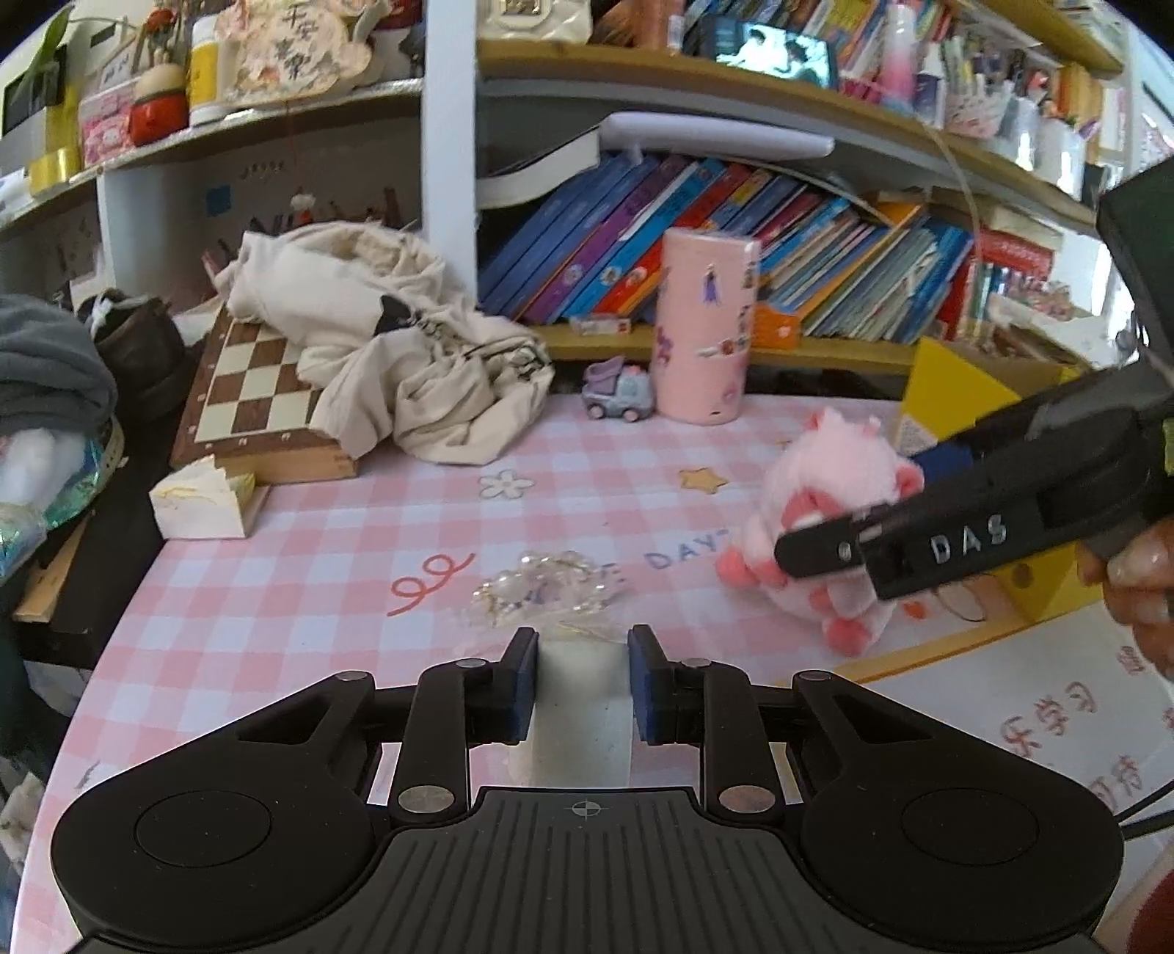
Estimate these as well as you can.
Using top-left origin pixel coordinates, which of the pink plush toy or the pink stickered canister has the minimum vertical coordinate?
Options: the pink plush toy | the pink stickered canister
the pink stickered canister
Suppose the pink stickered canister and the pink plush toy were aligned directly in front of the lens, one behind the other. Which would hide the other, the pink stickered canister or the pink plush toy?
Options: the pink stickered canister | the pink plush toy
the pink plush toy
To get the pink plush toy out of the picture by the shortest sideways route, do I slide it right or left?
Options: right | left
right
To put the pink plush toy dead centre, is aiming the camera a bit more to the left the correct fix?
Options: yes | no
no
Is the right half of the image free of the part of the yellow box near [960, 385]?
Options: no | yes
no
